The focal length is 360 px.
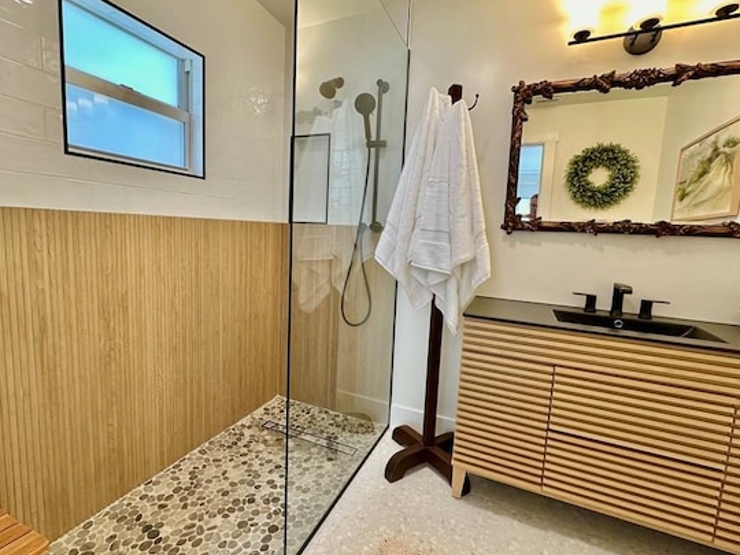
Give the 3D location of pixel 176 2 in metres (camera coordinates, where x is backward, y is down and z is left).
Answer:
(-1.64, -1.29, 0.91)

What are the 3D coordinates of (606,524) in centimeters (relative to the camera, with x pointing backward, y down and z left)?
(-165, 108, -103)

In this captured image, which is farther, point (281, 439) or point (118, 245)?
point (281, 439)

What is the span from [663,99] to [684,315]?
984 millimetres

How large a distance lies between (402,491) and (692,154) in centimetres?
203

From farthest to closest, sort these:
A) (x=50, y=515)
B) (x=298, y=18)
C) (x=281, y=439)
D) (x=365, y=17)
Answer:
(x=281, y=439)
(x=365, y=17)
(x=50, y=515)
(x=298, y=18)

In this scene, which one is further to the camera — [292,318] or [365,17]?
[365,17]

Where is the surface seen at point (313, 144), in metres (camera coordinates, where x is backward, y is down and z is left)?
(-1.39, -0.52, 0.22)

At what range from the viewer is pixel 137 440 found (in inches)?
65.0

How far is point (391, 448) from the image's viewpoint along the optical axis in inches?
83.1

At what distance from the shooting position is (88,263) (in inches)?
54.3

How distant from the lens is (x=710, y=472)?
4.44 ft

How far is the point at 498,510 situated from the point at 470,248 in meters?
1.20

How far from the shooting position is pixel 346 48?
1.51 meters

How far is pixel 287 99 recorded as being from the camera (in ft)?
8.04

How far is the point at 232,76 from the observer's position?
6.59 feet

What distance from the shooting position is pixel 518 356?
1554mm

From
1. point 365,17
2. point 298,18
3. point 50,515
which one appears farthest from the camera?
point 365,17

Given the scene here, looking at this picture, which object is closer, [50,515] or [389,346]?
[50,515]

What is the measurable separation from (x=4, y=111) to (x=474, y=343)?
1.89 m

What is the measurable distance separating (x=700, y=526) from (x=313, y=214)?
1855mm

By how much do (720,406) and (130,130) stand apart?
2.55 metres

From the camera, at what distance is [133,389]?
161 cm
